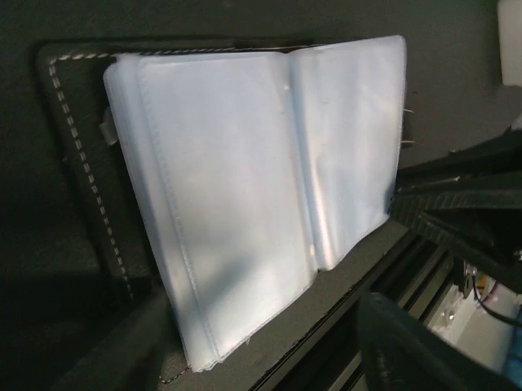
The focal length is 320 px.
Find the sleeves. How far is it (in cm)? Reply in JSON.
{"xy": [245, 186], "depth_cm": 10.8}
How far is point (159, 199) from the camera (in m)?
0.087
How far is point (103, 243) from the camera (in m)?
0.088
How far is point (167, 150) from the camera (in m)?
0.088
